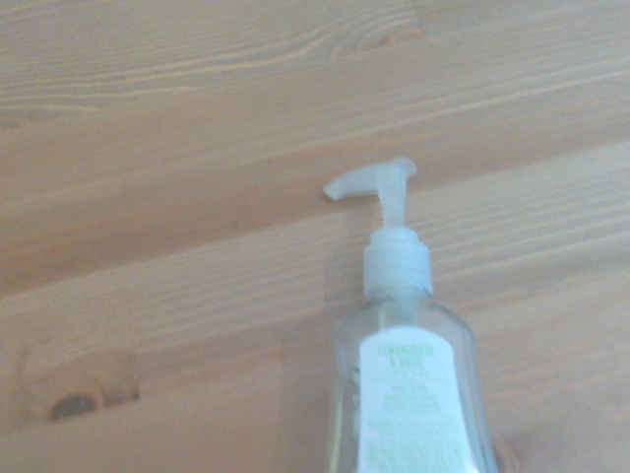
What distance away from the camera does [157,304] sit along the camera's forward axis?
0.257 metres

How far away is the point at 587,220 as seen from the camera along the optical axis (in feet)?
0.868

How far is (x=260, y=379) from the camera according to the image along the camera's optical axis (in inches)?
9.54

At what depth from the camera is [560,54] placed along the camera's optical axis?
30.0 cm

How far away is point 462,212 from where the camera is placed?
26.9cm

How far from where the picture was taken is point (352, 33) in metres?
0.309

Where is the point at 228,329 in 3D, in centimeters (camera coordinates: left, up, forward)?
(3.5, -3.6, 25.1)

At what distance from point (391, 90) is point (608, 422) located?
174mm

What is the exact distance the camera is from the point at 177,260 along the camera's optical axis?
0.265 m

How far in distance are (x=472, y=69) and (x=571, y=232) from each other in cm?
9.5

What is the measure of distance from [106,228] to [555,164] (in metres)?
0.208

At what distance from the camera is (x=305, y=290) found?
0.257m

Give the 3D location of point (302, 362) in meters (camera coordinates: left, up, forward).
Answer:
(0.004, -0.049, 0.244)

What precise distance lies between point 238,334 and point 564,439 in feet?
0.439

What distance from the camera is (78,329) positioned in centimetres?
25.4

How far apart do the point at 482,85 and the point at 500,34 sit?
3.3 cm

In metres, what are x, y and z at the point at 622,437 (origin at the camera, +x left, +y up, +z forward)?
(-0.119, -0.074, 0.229)

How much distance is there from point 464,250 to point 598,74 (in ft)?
0.387
